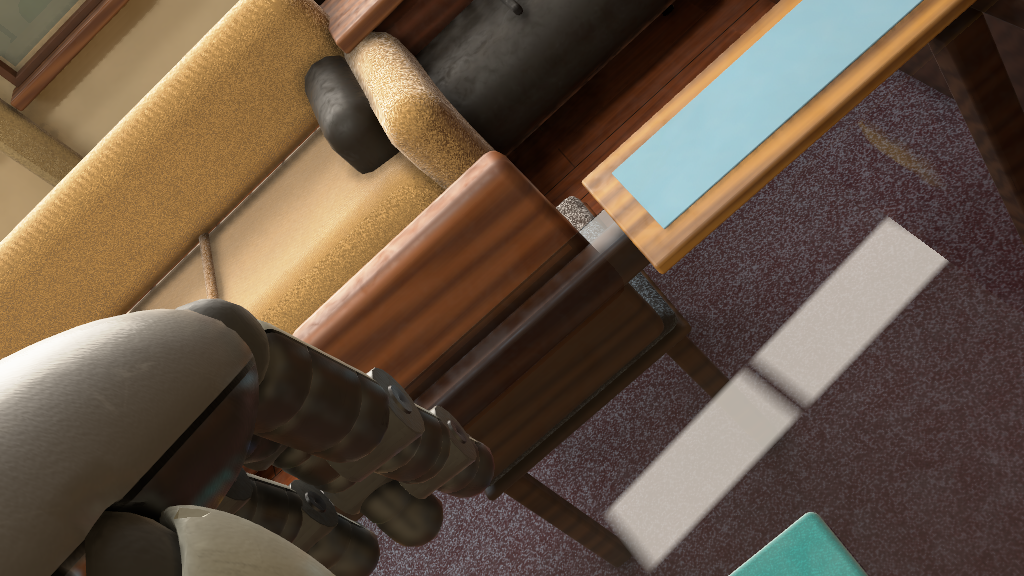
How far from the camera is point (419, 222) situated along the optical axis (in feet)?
4.195

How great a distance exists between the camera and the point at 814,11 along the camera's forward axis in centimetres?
123.3

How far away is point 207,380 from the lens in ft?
0.315

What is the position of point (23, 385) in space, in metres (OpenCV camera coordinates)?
(-0.041, 0.008, 0.080)

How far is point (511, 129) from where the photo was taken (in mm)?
2491

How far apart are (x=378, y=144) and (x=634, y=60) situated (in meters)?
0.865

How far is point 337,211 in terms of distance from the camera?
2.427 m

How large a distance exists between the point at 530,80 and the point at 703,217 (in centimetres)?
136.3

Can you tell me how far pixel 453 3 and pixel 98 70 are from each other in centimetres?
175.6

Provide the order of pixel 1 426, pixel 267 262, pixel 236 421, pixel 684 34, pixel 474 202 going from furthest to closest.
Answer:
pixel 684 34
pixel 267 262
pixel 474 202
pixel 236 421
pixel 1 426

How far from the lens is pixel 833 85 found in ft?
3.750

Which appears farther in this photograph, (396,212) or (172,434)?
(396,212)

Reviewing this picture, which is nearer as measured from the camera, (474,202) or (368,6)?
(474,202)

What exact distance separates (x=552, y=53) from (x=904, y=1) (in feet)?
4.416

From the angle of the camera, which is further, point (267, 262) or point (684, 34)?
point (684, 34)

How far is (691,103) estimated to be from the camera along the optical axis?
1284 millimetres

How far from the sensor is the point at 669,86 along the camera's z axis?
2.625 m

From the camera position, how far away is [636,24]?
2.457 m

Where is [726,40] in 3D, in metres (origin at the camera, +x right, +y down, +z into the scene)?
(0.583, -0.673, 2.582)

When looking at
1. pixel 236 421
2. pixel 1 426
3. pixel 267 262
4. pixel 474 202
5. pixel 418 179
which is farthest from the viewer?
pixel 267 262

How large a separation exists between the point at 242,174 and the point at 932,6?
204.4cm

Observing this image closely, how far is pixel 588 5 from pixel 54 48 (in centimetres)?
215.2

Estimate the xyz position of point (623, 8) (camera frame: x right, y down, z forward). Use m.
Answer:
(0.282, -0.707, 2.404)
